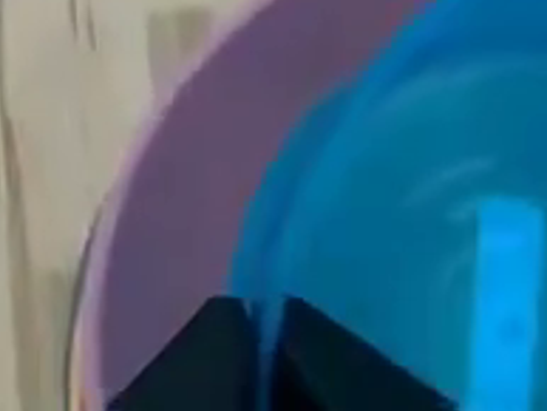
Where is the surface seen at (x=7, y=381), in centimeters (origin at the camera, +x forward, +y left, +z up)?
(23.8, 7.1, -4.7)

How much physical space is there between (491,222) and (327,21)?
0.150ft

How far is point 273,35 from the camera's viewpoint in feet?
0.534

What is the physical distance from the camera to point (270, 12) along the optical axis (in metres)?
0.161

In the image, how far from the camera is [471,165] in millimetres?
150

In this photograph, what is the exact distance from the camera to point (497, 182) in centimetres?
15.1

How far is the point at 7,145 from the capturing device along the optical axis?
248mm

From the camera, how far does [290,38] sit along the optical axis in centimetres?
16.4

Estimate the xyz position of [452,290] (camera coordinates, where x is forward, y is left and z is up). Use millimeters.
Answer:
(149, -28, -13)

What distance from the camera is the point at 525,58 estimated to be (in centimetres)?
14.7

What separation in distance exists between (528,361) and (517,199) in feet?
0.085

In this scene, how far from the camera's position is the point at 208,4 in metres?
0.255

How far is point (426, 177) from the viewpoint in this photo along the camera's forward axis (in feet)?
0.479

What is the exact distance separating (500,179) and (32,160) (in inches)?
5.54

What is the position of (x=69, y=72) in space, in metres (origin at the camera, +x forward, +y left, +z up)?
(0.252, 0.057, 0.037)
